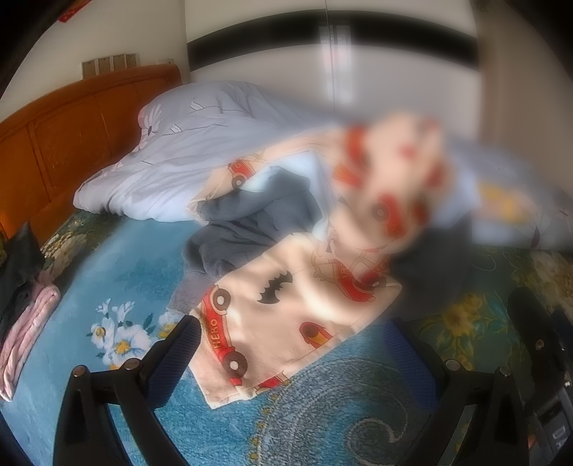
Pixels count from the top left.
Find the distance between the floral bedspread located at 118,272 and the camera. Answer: The depth is 11.6 inches.
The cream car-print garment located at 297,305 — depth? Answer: Roughly 8.3 inches from the viewpoint.
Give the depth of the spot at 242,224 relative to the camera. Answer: That's 11.4 inches.
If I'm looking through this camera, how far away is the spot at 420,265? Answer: Roughly 8.3 inches.
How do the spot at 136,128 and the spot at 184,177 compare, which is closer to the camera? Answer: The spot at 184,177, by the look of it.
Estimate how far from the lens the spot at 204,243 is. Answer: Maybe 10.6 inches.
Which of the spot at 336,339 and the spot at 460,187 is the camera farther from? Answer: My answer is the spot at 460,187.
